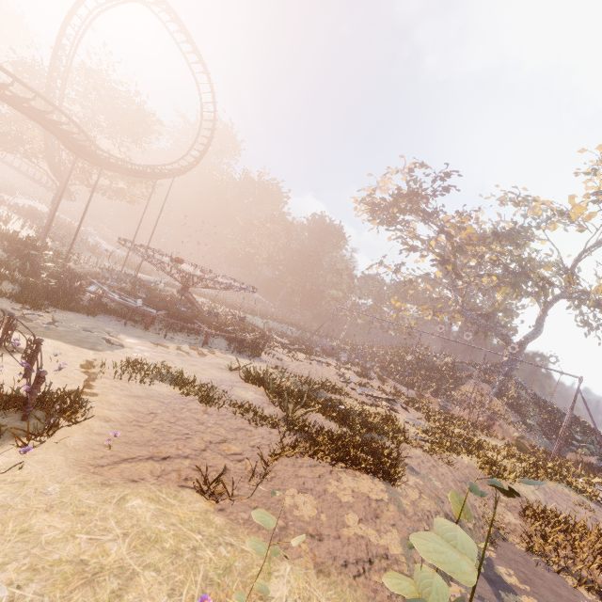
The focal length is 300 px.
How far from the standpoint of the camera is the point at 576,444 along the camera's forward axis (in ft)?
83.5

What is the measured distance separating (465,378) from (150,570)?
121 feet

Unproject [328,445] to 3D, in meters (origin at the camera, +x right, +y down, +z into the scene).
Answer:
(0.86, 4.50, 9.38)

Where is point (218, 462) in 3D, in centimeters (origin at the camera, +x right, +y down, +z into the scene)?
(-176, 345, 643)

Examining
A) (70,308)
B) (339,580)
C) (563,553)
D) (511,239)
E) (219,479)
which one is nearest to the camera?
(339,580)

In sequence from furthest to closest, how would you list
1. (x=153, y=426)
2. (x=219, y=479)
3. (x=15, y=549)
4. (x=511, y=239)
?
1. (x=511, y=239)
2. (x=153, y=426)
3. (x=219, y=479)
4. (x=15, y=549)

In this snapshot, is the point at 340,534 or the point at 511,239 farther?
the point at 511,239

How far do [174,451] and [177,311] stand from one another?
14.0 m

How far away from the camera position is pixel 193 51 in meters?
28.3

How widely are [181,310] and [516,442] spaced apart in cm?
2433

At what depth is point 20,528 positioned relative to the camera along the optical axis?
3635mm

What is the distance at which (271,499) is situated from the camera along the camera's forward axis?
19.3 ft

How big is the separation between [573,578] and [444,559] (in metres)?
9.30

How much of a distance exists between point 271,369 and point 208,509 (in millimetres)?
11476

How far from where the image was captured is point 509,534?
8.88m

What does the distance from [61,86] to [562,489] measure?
4333cm

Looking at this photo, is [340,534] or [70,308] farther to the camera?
[70,308]

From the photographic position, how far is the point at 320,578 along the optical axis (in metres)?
4.54

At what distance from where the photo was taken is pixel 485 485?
1092 centimetres

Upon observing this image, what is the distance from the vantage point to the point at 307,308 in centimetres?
6456

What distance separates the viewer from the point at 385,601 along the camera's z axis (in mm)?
4617

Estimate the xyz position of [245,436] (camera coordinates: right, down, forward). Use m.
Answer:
(-1.48, 3.60, 7.98)

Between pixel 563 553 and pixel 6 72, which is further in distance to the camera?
pixel 6 72
